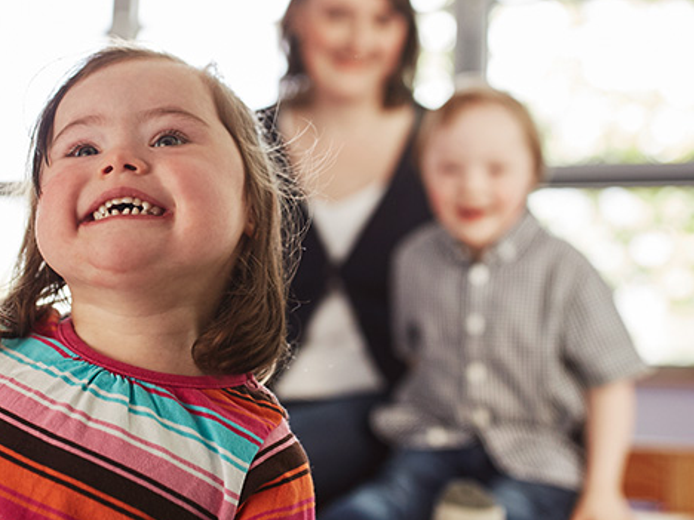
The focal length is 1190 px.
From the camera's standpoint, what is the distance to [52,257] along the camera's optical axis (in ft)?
1.74

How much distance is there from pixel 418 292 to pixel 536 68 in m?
1.89

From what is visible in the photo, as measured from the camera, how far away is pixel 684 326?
2864 millimetres

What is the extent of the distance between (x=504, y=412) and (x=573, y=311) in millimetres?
121

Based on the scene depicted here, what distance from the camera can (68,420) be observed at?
0.54 meters

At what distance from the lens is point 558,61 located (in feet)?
9.90

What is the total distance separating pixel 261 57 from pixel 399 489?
1.43 ft

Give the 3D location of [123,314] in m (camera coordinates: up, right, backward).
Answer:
(-0.03, -0.10, -0.56)

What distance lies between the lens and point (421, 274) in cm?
127

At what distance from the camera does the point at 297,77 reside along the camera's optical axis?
1.22 metres

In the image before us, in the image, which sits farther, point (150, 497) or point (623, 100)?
point (623, 100)

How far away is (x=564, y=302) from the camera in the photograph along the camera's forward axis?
1216 mm

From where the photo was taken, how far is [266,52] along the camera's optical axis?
49.1 inches

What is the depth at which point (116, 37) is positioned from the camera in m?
0.63

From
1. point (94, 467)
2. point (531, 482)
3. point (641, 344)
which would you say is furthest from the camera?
point (641, 344)

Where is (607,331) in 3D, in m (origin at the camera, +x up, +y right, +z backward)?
(-0.07, 0.25, -1.18)

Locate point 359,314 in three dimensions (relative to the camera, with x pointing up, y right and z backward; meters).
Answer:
(-0.06, 0.01, -1.30)

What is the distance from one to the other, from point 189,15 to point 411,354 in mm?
896

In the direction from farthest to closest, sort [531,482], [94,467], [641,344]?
1. [641,344]
2. [531,482]
3. [94,467]

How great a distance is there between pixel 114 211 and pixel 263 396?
0.42ft

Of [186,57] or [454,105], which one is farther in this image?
[454,105]

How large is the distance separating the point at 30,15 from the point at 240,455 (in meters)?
1.70

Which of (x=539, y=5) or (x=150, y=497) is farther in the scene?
(x=539, y=5)
